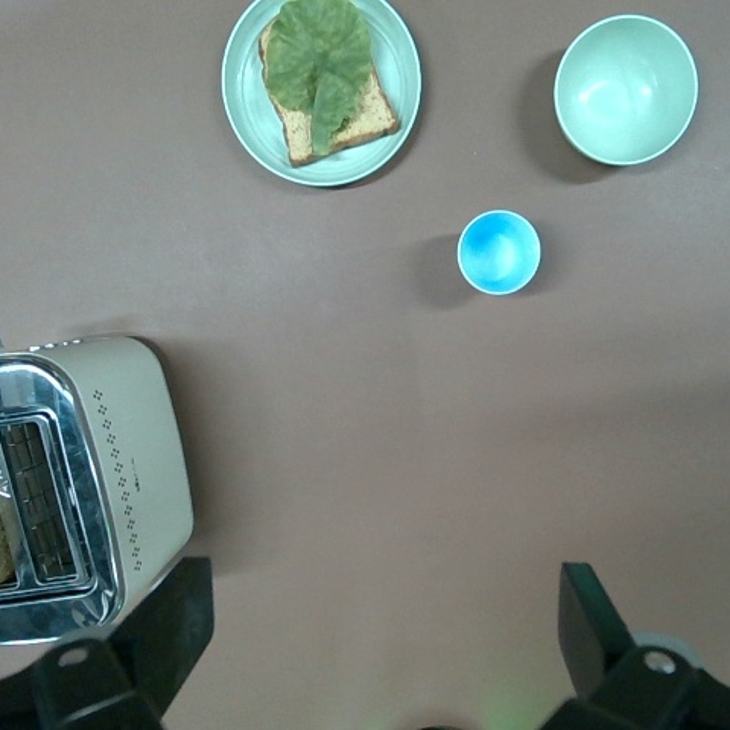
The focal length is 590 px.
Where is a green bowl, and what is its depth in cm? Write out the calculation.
Location: (627, 72)
Edges: (554, 90), (697, 90)
Size in pixels = 697 − 554 = 143 px
Actual size ≈ 13.4 cm
Distance from the camera = focal length × actual size / size in pixels = 590 × 13.4 / 143 = 55.3 cm
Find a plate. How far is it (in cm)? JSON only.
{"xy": [256, 122], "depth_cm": 59.7}
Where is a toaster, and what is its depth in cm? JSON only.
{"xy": [70, 422], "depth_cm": 47.7}
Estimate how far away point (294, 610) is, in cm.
68.9
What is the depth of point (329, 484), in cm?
66.6
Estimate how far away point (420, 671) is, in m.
0.700
